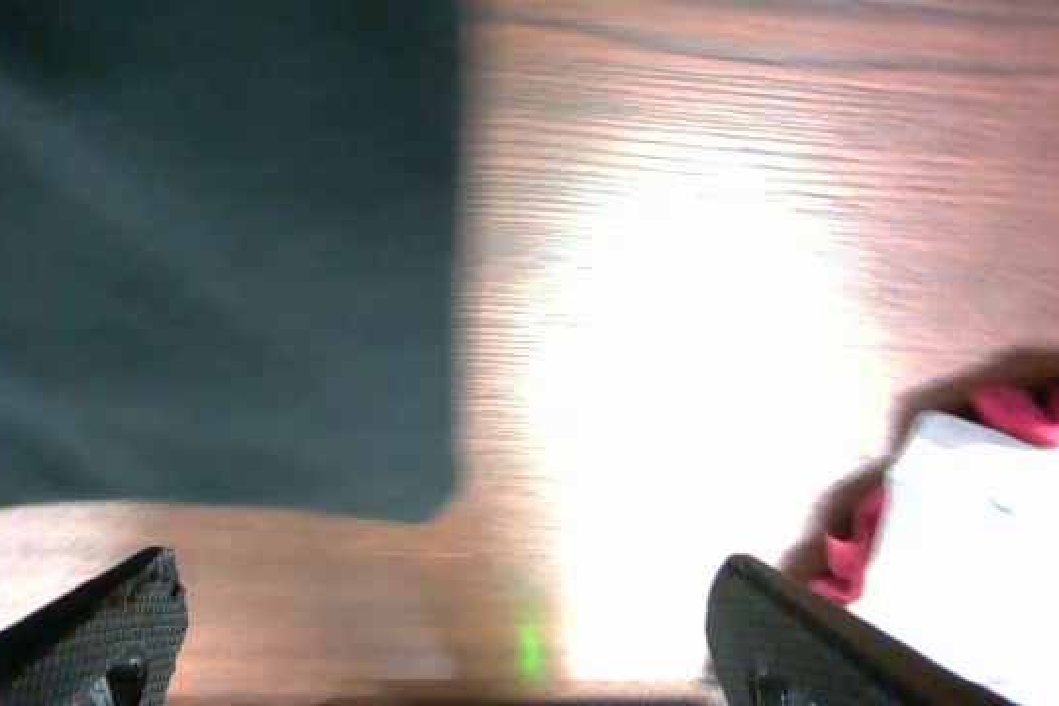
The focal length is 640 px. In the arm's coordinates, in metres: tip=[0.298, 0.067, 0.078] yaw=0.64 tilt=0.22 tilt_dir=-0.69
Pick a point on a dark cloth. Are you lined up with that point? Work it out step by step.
Dark cloth: at (140, 177)
Going straight down, the gripper lands at: (429, 280)
Offset right in the picture ≈ -0.067 m
Offset up in the picture ≈ 0.029 m
Picture right, in the arm's axes = (cos(yaw), sin(yaw)) = (cos(0.64), sin(0.64)) = (0.802, 0.597)
Picture up, in the arm's axes = (-sin(yaw), cos(yaw)) = (-0.597, 0.802)
Move = offset right × picture right + offset up × picture up = -0.067 × (0.802, 0.597) + 0.029 × (-0.597, 0.802) = (-0.071, -0.017) m
Target = tip + move = (0.298, 0.067) + (-0.071, -0.017) = (0.227, 0.050) m
Length of the move = √((-0.071)² + (-0.017)²) = 0.073 m
Lined up (within 0.02 m)? 0.073 ≥ 0.02, so no
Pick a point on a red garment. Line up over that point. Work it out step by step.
Red garment: at (1010, 412)
Going straight down, the gripper lands at: (429, 280)
Offset right in the picture ≈ 0.172 m
Offset up in the picture ≈ -0.042 m
Picture right, in the arm's axes = (cos(yaw), sin(yaw)) = (cos(0.64), sin(0.64)) = (0.802, 0.597)
Picture up, in the arm's axes = (-sin(yaw), cos(yaw)) = (-0.597, 0.802)
Move = offset right × picture right + offset up × picture up = 0.172 × (0.802, 0.597) + (-0.042) × (-0.597, 0.802) = (0.163, 0.069) m
Target = tip + move = (0.298, 0.067) + (0.163, 0.069) = (0.461, 0.136) m
Length of the move = √(0.163² + 0.069²) = 0.177 m
Lined up already (within 0.02 m)? 0.177 ≥ 0.02, so no
